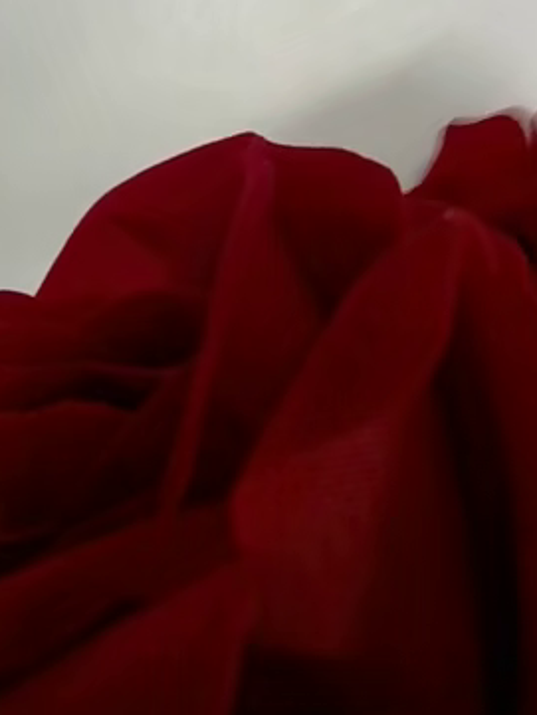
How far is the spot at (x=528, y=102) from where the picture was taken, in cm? 16.8 cm
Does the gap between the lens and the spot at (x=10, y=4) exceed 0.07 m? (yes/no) yes
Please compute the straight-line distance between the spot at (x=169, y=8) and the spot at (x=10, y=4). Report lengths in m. 0.033 m
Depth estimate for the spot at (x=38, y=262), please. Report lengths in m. 0.166 m
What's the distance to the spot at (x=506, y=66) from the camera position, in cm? 16.6 cm
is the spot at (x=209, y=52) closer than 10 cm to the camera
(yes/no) no
